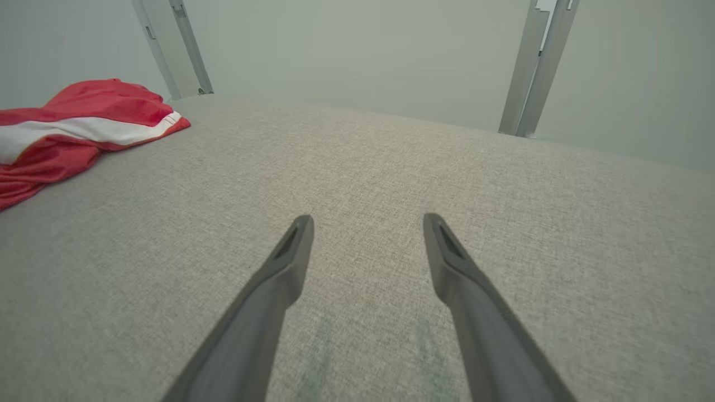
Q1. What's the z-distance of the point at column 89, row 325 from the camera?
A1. Depth: 0.154 m.

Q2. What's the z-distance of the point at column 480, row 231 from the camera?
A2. Depth: 0.180 m.

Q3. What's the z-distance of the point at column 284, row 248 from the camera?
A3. Depth: 0.089 m.

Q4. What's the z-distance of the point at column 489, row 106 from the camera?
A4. Depth: 0.586 m.

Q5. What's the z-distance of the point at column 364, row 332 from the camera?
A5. Depth: 0.135 m.

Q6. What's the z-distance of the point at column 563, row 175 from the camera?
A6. Depth: 0.232 m.

